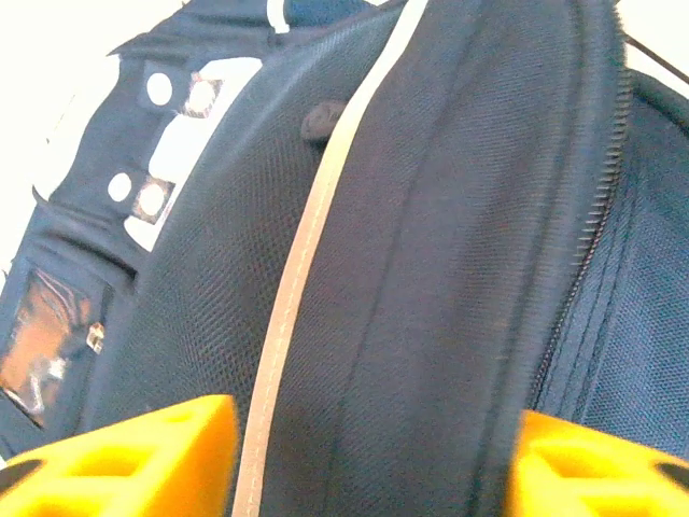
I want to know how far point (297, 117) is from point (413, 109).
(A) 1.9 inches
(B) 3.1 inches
A

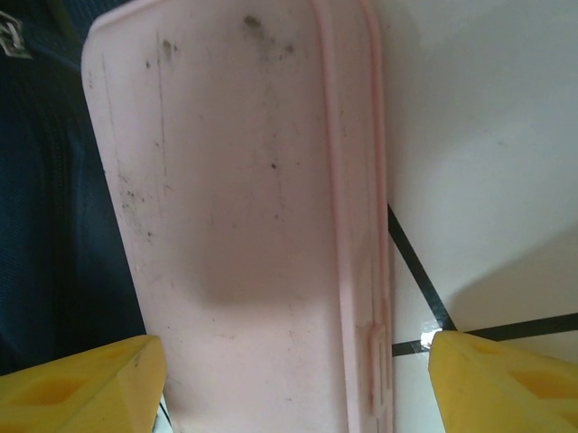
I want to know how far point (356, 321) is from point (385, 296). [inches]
0.8 inches

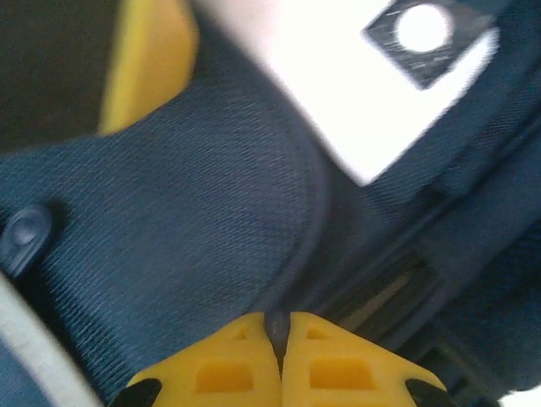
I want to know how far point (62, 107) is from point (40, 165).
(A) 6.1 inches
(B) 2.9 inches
B

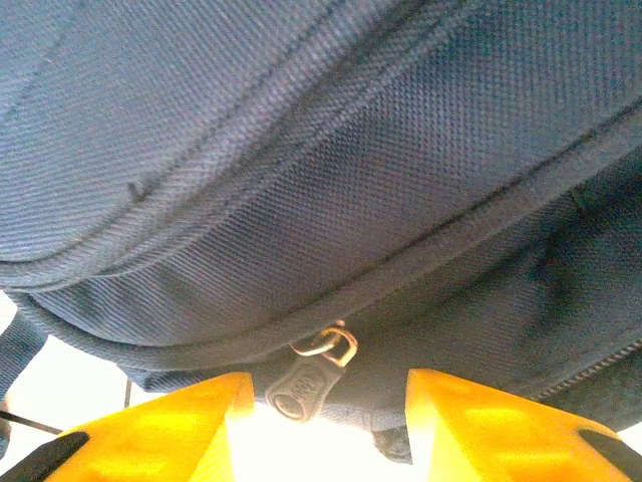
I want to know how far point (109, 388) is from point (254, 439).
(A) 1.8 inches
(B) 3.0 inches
B

